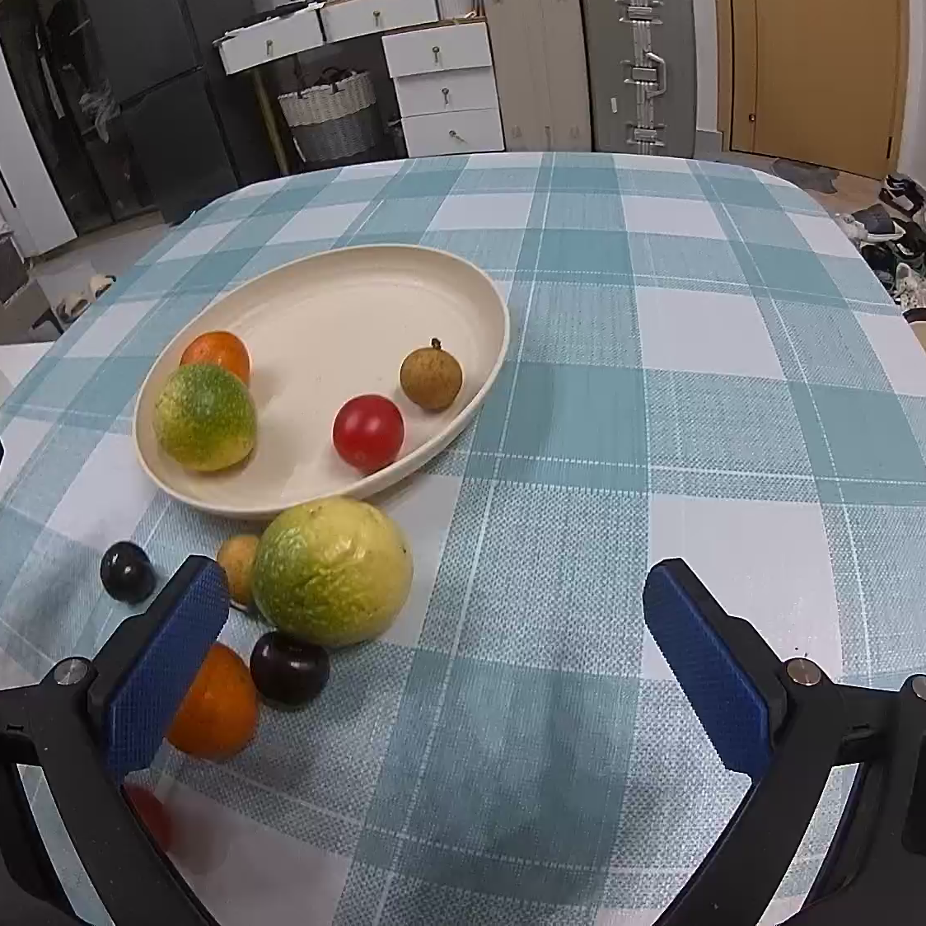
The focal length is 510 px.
### At which pixel can you see a red tomato, and how far away, in millimetres?
367,432, 206 mm

### Find the larger yellow-green citrus and give the pixel.
332,570

### Point to any green-yellow citrus, then give the depth in millimetres.
205,418, 209 mm

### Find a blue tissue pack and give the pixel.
can't see any blue tissue pack

### Find a cream plate. Give the pixel, then the depth in millimetres.
479,291, 272 mm

